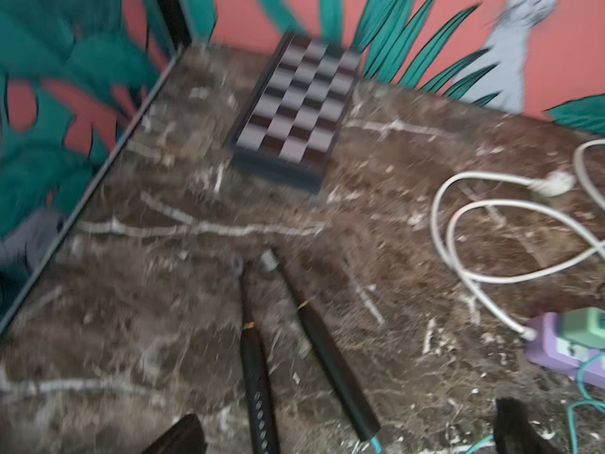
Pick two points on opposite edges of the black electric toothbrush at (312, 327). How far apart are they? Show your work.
Physical span ~ 21.0 cm
Edge pixels: (269, 249), (373, 436)
Span in pixels = sqrt((373 - 269)**2 + (436 - 249)**2) = 214 px
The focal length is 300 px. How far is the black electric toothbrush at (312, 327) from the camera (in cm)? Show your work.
Distance = focal length * physical span / span in pixels = 300 * 21.0 / 214 = 29.4 cm
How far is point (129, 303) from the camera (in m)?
0.318
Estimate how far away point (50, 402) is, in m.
0.275
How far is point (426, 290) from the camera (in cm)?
36.2
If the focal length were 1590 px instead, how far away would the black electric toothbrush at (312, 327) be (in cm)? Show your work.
Distance = focal length * physical span / span in pixels = 1590 * 21.0 / 214 = 156.0 cm
